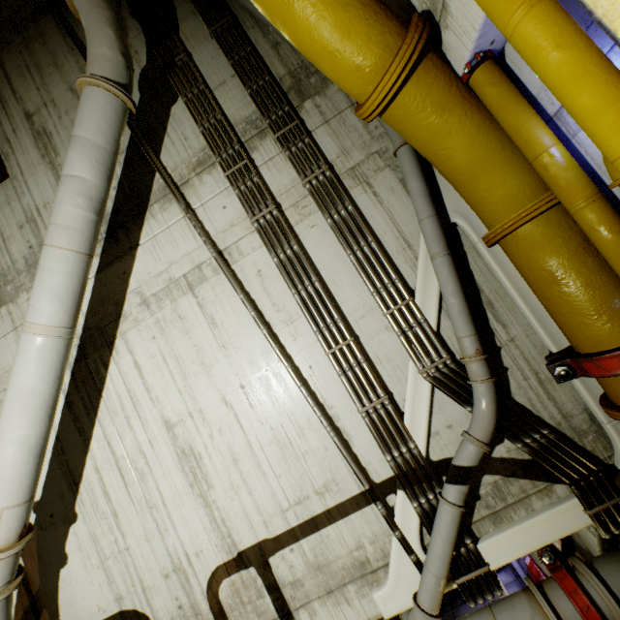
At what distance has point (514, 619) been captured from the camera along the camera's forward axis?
10.4 ft

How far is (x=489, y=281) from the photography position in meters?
3.96

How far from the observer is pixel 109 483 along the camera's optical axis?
181 inches

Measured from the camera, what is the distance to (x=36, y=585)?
4.66 meters

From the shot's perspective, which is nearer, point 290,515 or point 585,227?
point 585,227

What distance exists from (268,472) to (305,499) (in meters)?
0.60

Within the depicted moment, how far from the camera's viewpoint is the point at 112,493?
4.58 metres

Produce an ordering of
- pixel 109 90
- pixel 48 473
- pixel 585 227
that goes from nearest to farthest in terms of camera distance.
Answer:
pixel 585 227 → pixel 109 90 → pixel 48 473

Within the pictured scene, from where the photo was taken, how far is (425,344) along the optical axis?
389cm

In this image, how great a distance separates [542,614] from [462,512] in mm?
1056

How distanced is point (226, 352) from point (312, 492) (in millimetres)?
2223

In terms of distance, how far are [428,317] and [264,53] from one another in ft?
15.5

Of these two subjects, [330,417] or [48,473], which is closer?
[330,417]

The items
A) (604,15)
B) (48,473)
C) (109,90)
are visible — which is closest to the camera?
(604,15)

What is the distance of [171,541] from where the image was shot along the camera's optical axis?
14.3ft

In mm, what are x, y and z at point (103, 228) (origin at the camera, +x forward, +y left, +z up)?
(5031, 3357, 1329)

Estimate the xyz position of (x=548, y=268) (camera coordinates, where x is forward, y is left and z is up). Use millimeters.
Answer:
(3131, -2412, 416)

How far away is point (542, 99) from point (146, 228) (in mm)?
5199

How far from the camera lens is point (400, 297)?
3.99 m

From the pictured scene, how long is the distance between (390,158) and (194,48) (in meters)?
3.76

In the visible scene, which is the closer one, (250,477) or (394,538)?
(394,538)

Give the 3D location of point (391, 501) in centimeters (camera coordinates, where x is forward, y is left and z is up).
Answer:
(392, -103, -242)

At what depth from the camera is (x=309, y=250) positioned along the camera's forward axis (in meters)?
4.40
